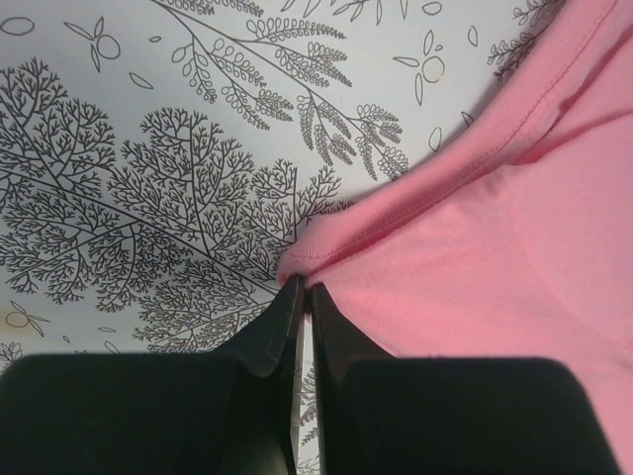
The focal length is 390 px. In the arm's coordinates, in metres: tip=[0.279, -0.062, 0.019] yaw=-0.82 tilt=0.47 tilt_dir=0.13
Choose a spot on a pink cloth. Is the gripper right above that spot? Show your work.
Pink cloth: pixel (496, 251)
Going straight down, the gripper lands at: (300, 279)
Offset right in the image ≈ 0.085 m
Offset up in the image ≈ 0.004 m
Image right, in the arm's axes = (cos(yaw), sin(yaw)) = (cos(-0.82), sin(-0.82)) = (0.682, -0.731)
Image up, in the arm's axes = (-sin(yaw), cos(yaw)) = (0.731, 0.682)
Move = offset right * image right + offset up * image up = 0.085 * (0.682, -0.731) + 0.004 * (0.731, 0.682) = (0.061, -0.059) m
Target = tip + move = (0.279, -0.062) + (0.061, -0.059) = (0.340, -0.121) m
Length of the move = sqrt(0.061^2 + (-0.059)^2) = 0.085 m
Lined up (within 0.02 m)? 0.085 >= 0.02, so no
